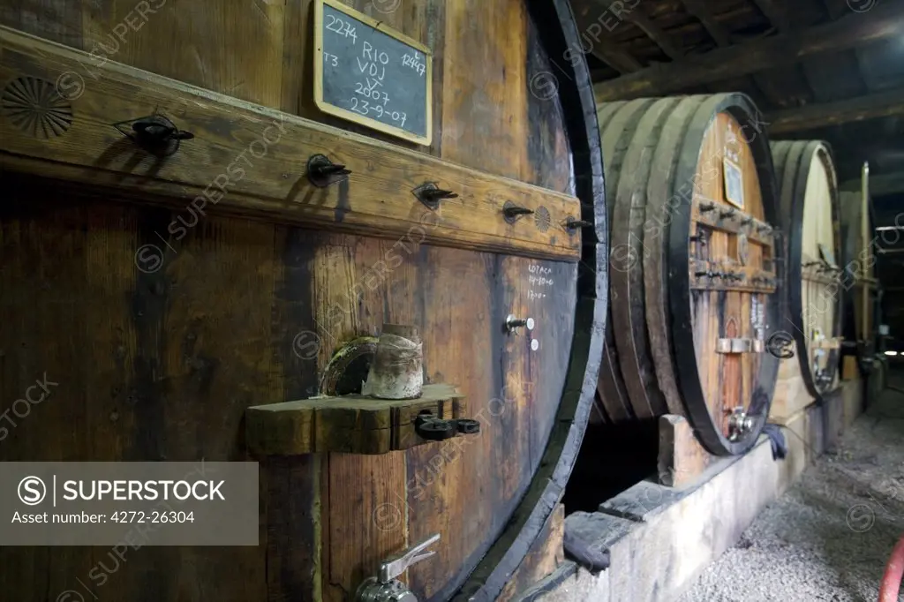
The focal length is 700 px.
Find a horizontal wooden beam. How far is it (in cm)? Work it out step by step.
Pixel: (344, 424)
Edge pixels: (245, 435), (458, 410)
Apparent span = √((458 − 245)² + (435 − 410)²) = 214 px
Actual span ≈ 38.3 cm
Distance = focal length × actual span / apparent span = 700 × 38.3 / 214 = 125.3 cm
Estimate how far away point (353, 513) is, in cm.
142.9
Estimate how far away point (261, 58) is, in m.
1.27
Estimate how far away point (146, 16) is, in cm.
114.2
